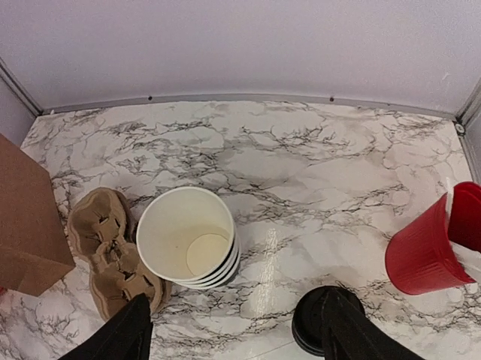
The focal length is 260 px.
Operator: If the column index for the black lid were accidentally copied from the red cup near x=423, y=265, would it be too large or too small, with columns numbered left to right?
Robot: Too large.
Operator: Project the centers of the red cup and the black lid onto the image's horizontal axis. Which end of the resulting interval, left or right, comes from the red cup?
Robot: Right.
Operator: To keep the brown paper bag near x=35, y=256 in view, which half of the photo should you cover, the right or left?
Robot: Right.
